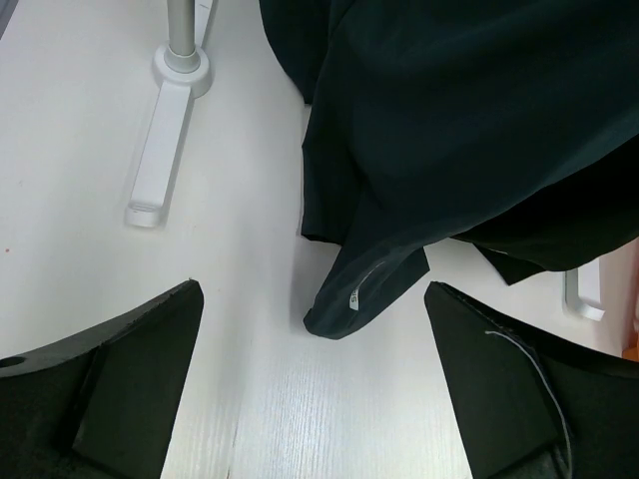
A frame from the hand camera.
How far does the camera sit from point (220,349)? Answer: 34.9 cm
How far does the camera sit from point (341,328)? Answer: 35.9 cm
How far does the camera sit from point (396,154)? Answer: 30.6 cm
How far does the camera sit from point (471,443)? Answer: 11.0 cm
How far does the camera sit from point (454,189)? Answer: 25.4 cm
